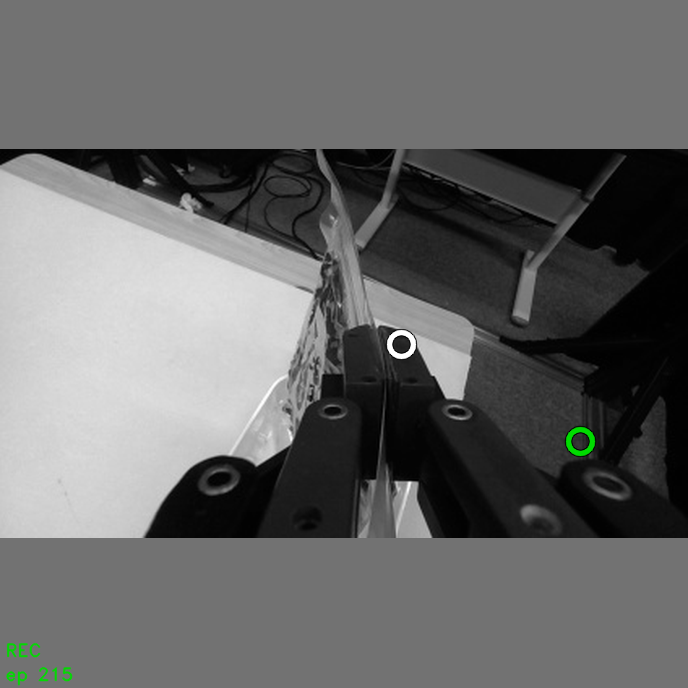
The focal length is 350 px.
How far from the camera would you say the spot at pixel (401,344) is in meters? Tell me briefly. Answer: Around 0.102 m.
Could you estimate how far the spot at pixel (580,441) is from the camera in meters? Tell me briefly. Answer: Roughly 1.162 m from the viewpoint.
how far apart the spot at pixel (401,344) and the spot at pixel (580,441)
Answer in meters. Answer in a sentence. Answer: That's roughly 1.349 m.
